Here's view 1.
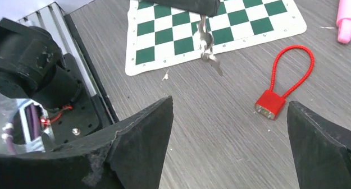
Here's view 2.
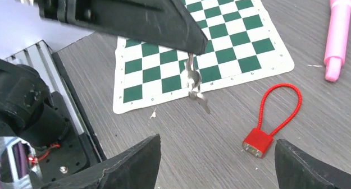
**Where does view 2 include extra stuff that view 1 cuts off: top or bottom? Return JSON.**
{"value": "top"}

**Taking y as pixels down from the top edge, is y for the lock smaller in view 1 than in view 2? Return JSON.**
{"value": "yes"}

